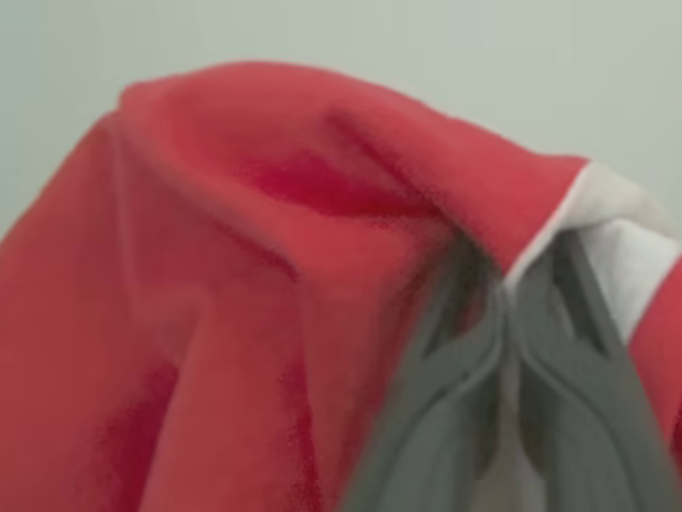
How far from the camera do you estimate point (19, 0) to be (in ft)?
1.74

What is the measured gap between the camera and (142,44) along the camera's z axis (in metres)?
0.56

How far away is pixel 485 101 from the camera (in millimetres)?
631

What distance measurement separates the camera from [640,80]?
660mm

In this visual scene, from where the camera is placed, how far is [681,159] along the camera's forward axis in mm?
705

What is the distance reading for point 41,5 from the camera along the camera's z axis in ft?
1.75

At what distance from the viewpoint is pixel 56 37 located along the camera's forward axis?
0.54 m

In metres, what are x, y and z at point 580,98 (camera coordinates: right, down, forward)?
(0.200, -0.132, 0.653)

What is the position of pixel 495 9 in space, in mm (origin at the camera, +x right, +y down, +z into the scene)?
(118, -189, 602)

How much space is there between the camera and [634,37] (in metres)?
0.64

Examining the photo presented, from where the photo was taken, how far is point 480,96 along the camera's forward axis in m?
0.63
